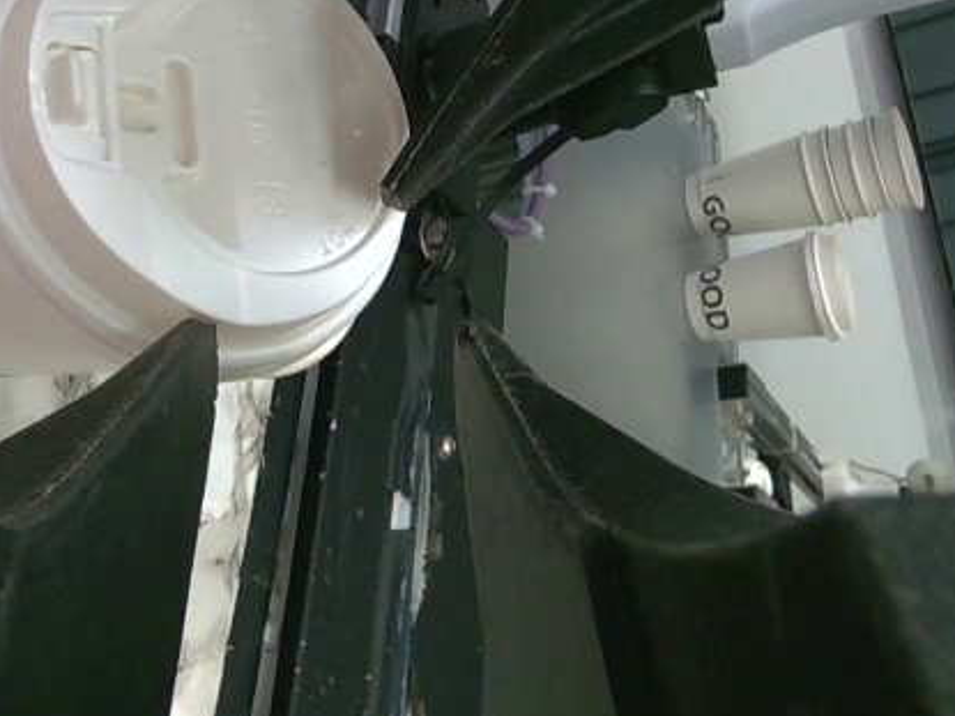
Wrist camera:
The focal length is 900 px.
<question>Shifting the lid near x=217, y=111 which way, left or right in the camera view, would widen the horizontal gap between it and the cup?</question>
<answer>Left.</answer>
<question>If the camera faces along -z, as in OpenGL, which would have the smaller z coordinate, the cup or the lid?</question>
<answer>The cup.</answer>
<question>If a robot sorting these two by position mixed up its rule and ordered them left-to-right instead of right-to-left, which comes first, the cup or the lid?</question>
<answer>The lid.</answer>
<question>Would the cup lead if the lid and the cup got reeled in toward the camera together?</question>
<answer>No.</answer>
